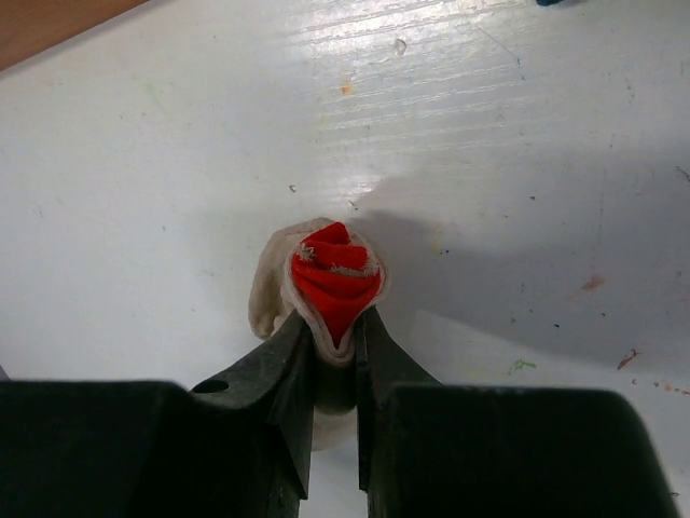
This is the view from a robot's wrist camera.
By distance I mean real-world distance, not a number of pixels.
From point <41, 210>, how far is point <670, 444>? Reply in plain English.

The vector from point <41, 210> to point <670, 444> has a length of 33.7 cm.

At what distance from the camera does point <101, 39> appear? Reply in plain English.

From the viewpoint of this photo, point <101, 39> is 17.1 cm away.

From this vantage point, how far off is point <670, 444>? Reply in plain English.

From the viewpoint of this photo, point <670, 444> is 13.2 cm away.

Point <431, 77> or point <41, 210>: which one is farther away from the camera? Reply in plain English.

Between point <431, 77> and point <41, 210>, the greater distance from the camera belongs to point <41, 210>.

How far away does point <659, 440> sit from the point where this was shot? Reply in plain English.

From the lens, point <659, 440> is about 13.3 cm away.

Would point <74, 153> be more than 40 cm from the camera in this shot?

Nope

